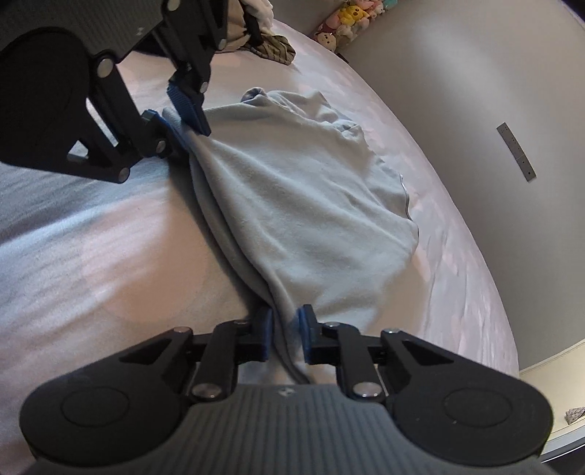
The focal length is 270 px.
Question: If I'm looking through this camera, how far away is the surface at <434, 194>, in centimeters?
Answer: About 69.5 cm

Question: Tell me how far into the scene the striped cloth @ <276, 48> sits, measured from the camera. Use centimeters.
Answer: About 38.4 cm

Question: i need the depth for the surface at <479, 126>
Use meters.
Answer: About 1.394 m

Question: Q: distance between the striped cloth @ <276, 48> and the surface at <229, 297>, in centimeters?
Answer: About 44.1 cm

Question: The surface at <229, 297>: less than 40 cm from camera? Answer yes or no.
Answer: Yes

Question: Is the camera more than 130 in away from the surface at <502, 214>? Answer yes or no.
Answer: No

